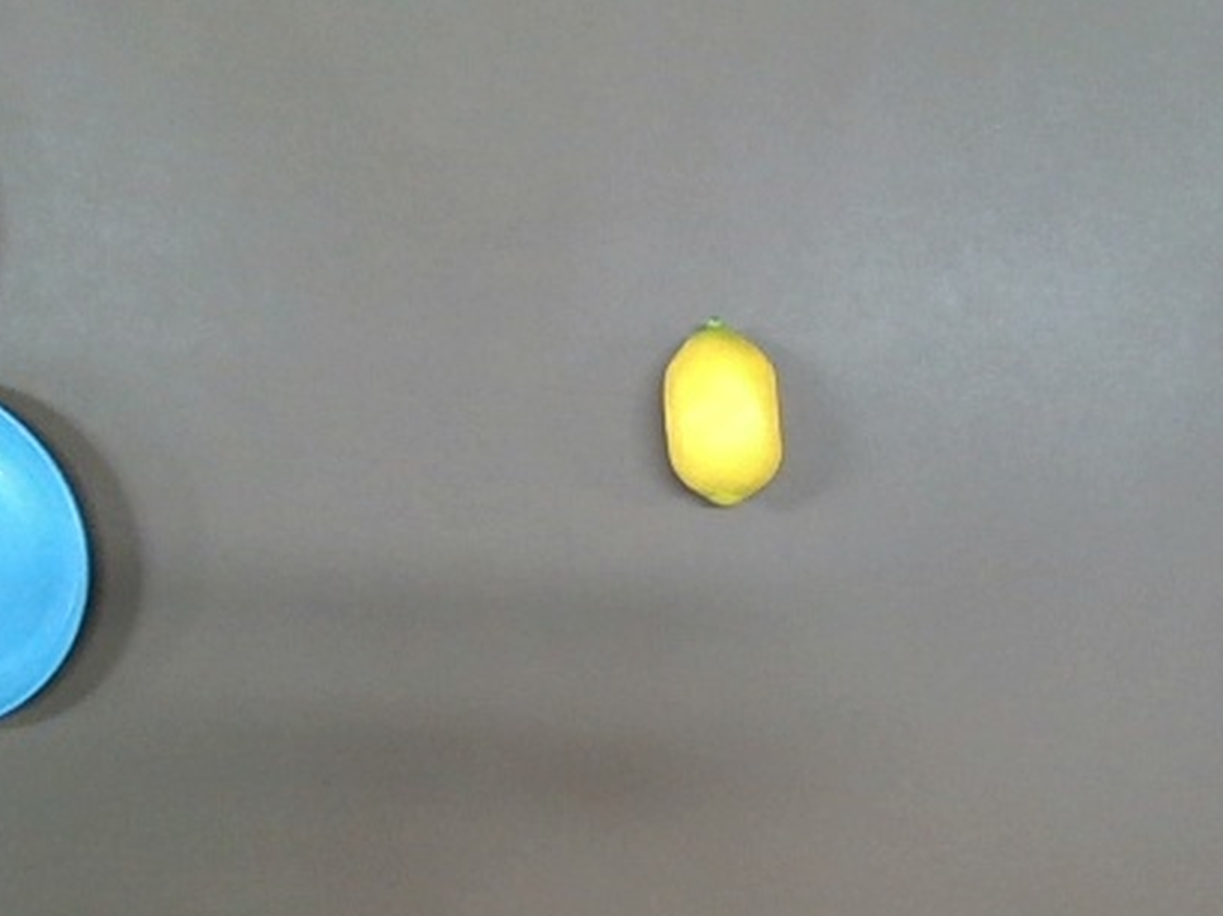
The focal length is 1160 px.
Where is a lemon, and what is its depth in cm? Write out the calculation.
Location: (720, 380)
Edge pixels: (712, 320), (730, 501)
Size in pixels = sqrt((730 - 712)^2 + (501 - 320)^2) = 182 px
Physical size ≈ 9.0 cm
Distance from the camera = focal length * physical size / size in pixels = 1160 * 9.0 / 182 = 57.4 cm
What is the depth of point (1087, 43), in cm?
57.6
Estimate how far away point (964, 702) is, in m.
0.636
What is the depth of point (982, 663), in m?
0.631
